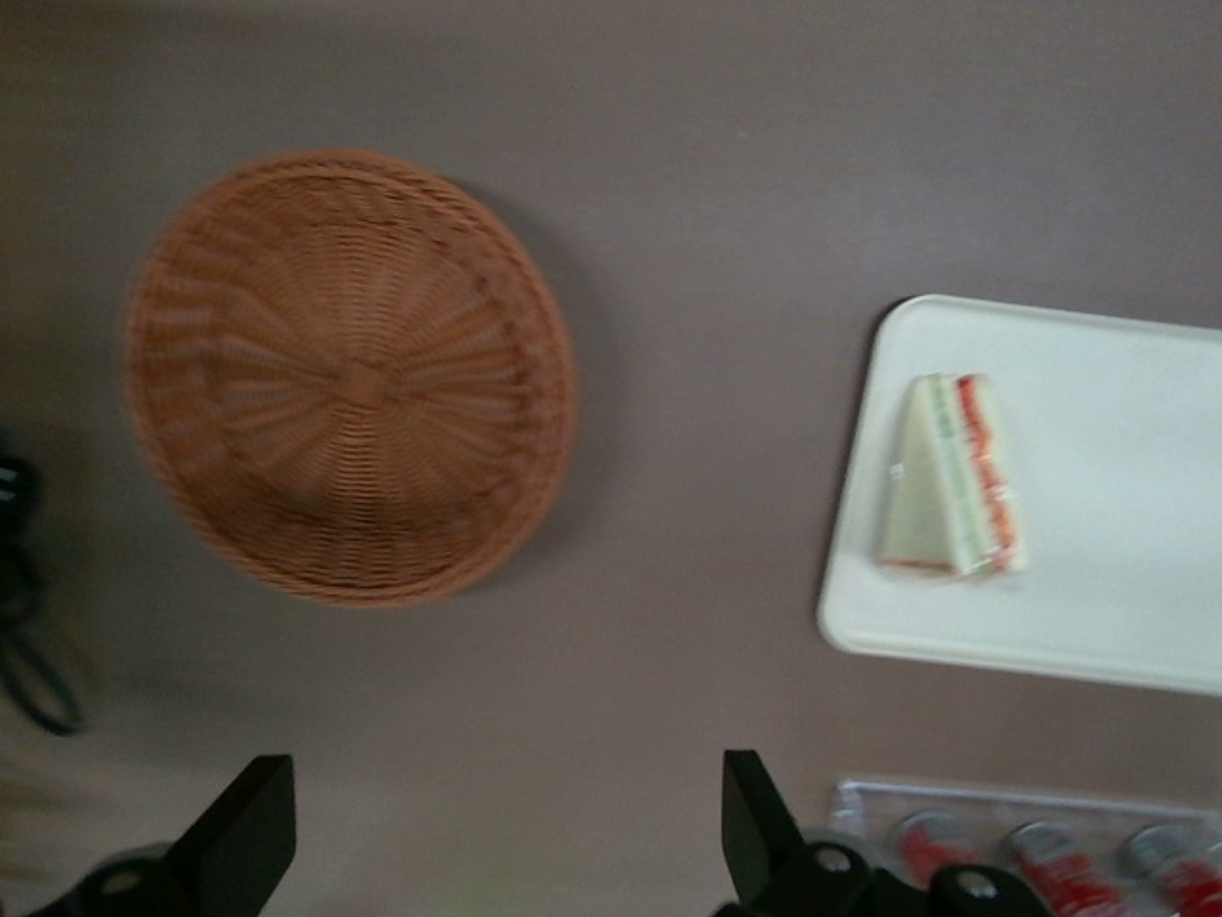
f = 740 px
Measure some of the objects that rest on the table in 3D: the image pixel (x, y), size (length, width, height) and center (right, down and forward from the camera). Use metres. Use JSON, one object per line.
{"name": "brown wicker basket", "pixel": [346, 373], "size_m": [0.284, 0.282, 0.059], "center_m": [-0.168, -0.046, 0.499]}

